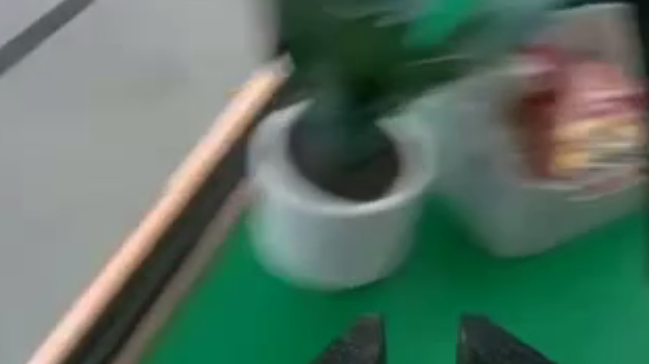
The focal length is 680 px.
Input: Estimate the camera's range to point (435, 362). Use inches. No need to be exact.
Output: 15 inches
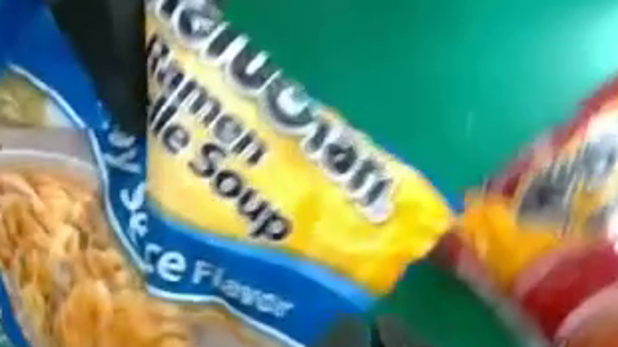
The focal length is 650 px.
Input: Estimate the camera's range to point (391, 192). Use inches. No need to be exact.
Output: 6 inches
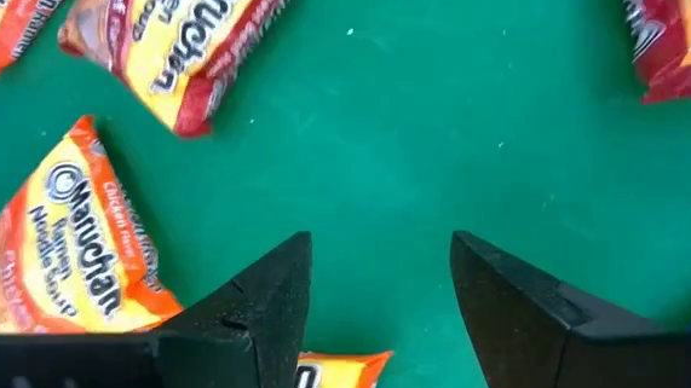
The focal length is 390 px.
Input: Estimate the camera's range to point (522, 248). Use inches. No need to be exact.
Output: 6 inches
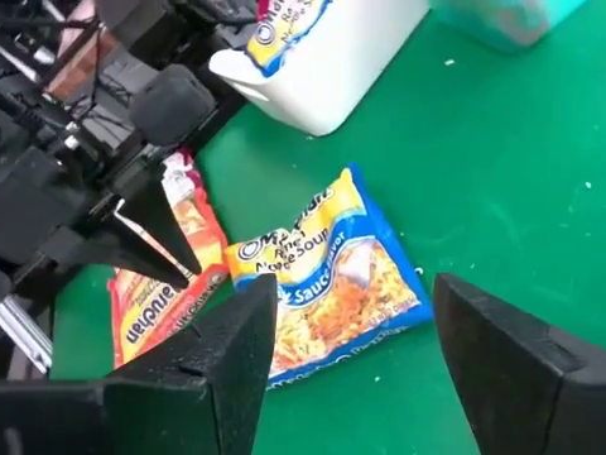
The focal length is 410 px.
Input: Estimate the camera's range to point (200, 243). Use inches. No need to be exact.
Output: 14 inches
